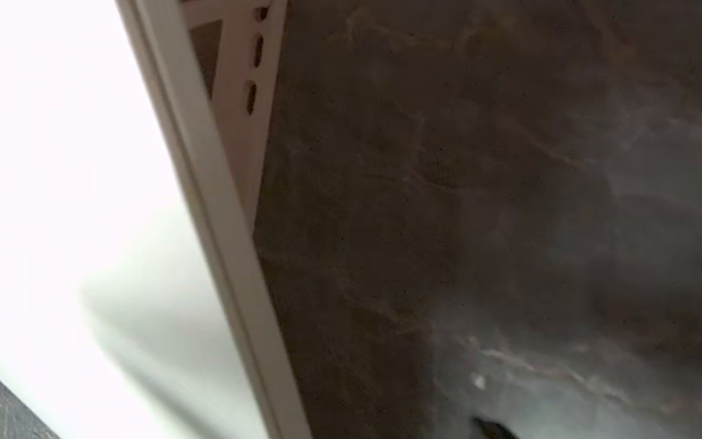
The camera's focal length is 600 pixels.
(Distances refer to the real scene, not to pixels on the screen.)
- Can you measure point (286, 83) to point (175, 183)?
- 115 millimetres.
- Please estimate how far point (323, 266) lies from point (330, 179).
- 23 millimetres.
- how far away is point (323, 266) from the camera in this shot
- 175 millimetres.
